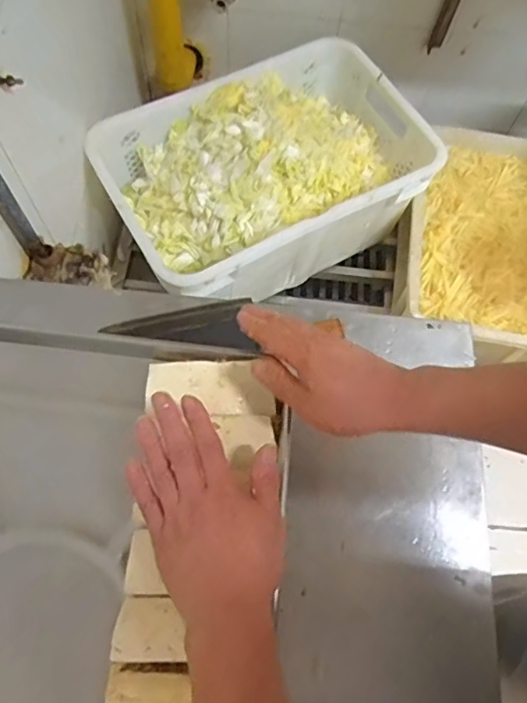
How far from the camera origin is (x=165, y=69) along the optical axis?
4.597 feet

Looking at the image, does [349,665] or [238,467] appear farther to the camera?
[349,665]

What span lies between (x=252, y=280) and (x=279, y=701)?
1.04 meters

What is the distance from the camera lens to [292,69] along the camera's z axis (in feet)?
4.47

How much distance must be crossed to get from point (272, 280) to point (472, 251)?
1.638 feet

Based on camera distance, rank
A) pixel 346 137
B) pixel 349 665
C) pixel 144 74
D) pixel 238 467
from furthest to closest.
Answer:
pixel 144 74
pixel 346 137
pixel 349 665
pixel 238 467

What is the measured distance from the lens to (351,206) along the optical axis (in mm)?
1135

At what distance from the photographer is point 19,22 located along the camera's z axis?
0.81 meters

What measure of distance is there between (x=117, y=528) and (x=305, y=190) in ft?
3.02

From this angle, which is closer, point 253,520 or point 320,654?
point 253,520

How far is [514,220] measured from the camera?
1357mm

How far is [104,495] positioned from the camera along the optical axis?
1.717ft

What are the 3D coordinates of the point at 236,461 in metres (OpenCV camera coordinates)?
(-0.025, 0.102, 0.507)

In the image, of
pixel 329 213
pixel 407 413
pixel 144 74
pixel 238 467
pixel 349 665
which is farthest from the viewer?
pixel 144 74

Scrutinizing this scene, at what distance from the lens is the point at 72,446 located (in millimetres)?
538

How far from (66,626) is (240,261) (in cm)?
73.2

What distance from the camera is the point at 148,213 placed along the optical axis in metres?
1.26

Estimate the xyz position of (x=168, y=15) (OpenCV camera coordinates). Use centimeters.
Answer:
(-22.6, -79.4, 128.4)

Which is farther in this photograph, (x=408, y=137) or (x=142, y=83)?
(x=142, y=83)

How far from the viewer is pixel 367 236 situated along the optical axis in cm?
135.3

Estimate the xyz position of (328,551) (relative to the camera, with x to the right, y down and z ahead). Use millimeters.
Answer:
(77, 236, 639)

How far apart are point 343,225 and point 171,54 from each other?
0.62m

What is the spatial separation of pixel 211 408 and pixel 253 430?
0.05 meters
